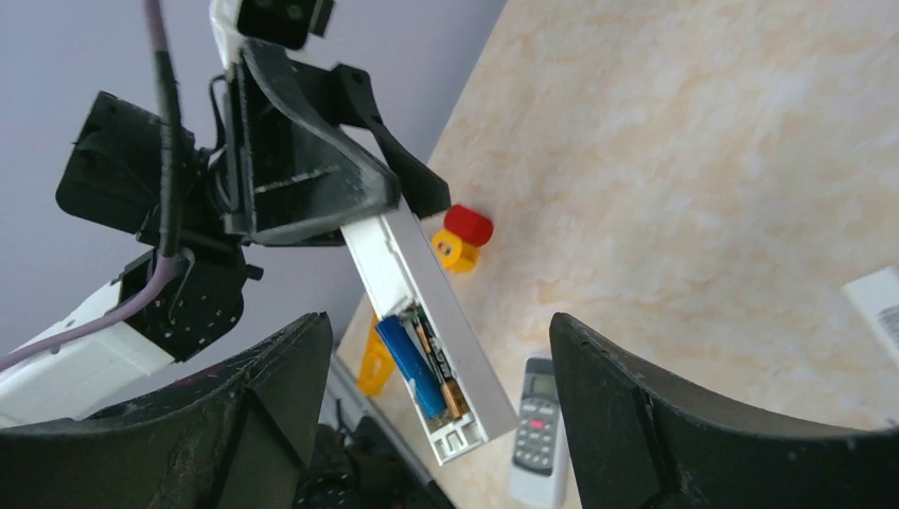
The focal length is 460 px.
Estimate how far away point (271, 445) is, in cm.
9.9
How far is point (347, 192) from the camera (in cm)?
19.1
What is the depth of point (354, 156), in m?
0.186
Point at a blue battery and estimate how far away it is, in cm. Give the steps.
Pixel: (391, 331)
Edges: (384, 318), (439, 412)
Size in the image = √((439 - 384)² + (412 - 318)²) = 109 px
Real size ≈ 4.2 cm
Depth = focal length · real size / size in the image = 460 · 4.2 / 109 = 17.7 cm
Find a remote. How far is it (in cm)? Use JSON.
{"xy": [538, 474], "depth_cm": 40.5}
